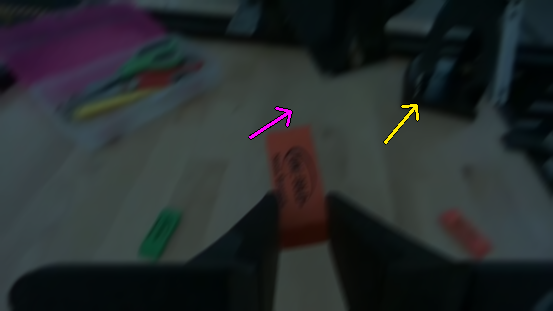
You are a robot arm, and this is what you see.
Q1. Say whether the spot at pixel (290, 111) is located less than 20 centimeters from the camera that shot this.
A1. No.

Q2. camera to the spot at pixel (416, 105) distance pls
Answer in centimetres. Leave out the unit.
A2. 40.9

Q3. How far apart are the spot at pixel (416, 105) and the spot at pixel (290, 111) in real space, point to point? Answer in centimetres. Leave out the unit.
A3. 18.7

